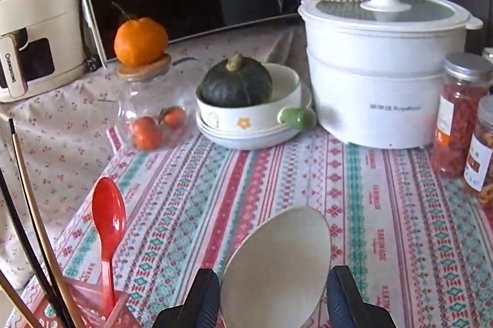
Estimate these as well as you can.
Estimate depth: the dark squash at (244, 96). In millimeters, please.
Approx. 474 mm.
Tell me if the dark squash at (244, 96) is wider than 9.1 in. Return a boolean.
False
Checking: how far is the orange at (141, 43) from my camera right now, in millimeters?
Approx. 466 mm.
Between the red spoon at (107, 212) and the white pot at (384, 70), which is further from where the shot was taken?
The white pot.
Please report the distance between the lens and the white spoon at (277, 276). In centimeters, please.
Approx. 14.4 cm.
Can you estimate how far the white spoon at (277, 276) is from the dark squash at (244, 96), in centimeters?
Approx. 36.5 cm.
